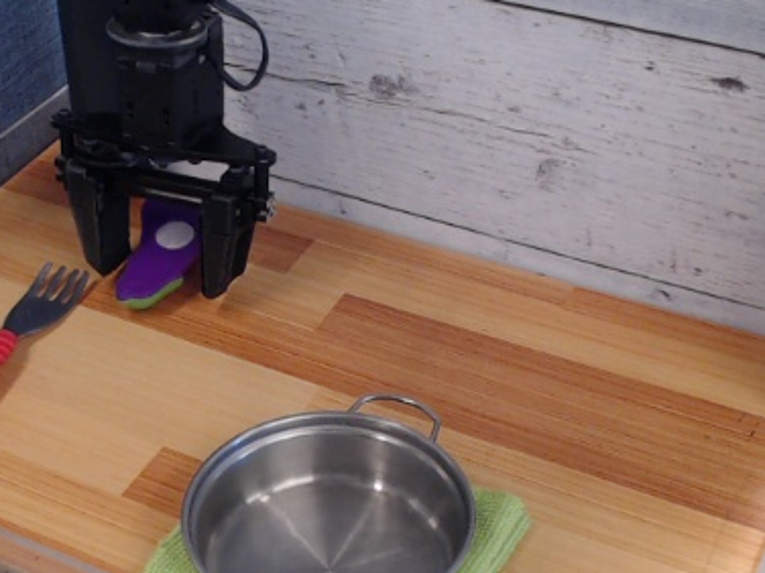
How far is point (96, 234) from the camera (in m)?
0.54
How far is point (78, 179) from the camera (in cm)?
52.7
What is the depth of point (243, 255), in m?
0.55
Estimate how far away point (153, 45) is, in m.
0.47
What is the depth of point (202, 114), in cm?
51.8
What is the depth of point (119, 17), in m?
0.48
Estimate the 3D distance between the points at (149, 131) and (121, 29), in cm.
4.1
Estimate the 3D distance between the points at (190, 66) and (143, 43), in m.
0.03
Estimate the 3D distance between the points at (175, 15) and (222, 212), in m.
0.08
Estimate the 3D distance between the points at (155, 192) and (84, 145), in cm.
3.8
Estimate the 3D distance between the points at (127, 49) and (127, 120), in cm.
3.5
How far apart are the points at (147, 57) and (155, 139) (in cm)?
3.7
